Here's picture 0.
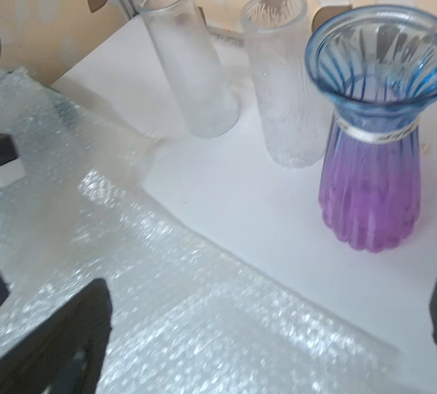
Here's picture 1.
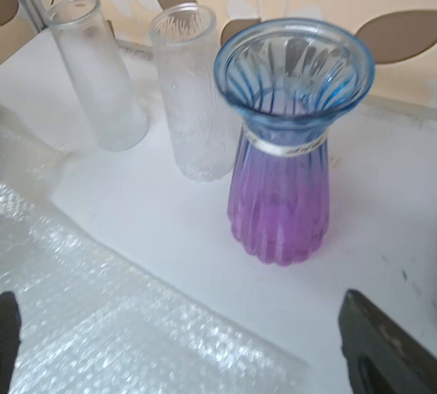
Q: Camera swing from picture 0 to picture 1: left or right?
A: Right.
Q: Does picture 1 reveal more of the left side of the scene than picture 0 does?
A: No.
